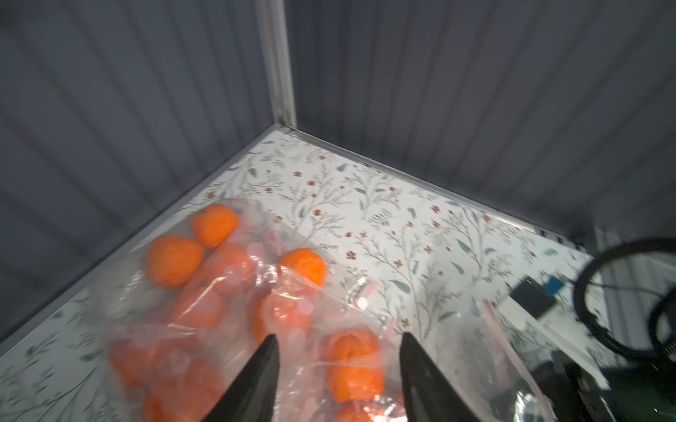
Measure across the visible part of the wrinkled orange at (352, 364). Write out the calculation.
Physical size ≈ 6.4 cm
Edges: (326, 368), (382, 361)
Size in the image = sqrt((382 - 326)^2 + (368 - 361)^2) = 56 px
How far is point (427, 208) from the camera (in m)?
0.468
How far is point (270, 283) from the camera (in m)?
0.329
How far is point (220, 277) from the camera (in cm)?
30.4
